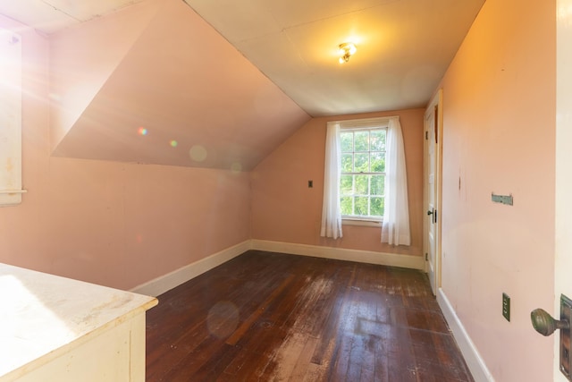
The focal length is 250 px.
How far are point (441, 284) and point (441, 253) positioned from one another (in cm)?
31

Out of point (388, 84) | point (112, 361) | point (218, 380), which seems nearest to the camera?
point (112, 361)

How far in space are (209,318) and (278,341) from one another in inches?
27.2

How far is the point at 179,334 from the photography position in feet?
6.57

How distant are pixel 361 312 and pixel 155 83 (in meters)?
2.67

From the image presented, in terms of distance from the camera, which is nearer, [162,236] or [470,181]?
[470,181]

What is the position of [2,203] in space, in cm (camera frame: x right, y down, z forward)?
(-182, 8, 159)

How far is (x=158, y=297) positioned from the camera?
266cm

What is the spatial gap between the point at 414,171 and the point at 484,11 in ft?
7.52

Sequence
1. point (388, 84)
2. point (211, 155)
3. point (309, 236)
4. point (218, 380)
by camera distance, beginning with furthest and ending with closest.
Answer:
1. point (309, 236)
2. point (211, 155)
3. point (388, 84)
4. point (218, 380)

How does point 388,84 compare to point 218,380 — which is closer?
point 218,380

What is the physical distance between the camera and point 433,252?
286 centimetres

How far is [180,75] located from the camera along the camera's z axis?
1.93 metres

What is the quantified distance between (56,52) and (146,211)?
148cm

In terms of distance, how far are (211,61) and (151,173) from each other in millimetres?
1376

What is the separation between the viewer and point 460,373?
1.63 metres

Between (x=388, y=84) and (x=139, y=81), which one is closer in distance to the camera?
(x=139, y=81)

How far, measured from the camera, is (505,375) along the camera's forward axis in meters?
1.23

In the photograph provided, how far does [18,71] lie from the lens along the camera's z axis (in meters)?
1.62

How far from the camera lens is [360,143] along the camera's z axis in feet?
12.8

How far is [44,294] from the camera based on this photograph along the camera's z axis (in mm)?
792

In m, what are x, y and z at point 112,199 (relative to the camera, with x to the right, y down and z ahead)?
(-1.60, 0.08, 2.29)

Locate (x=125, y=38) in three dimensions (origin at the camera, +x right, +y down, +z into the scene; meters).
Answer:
(-1.01, -0.96, 1.56)
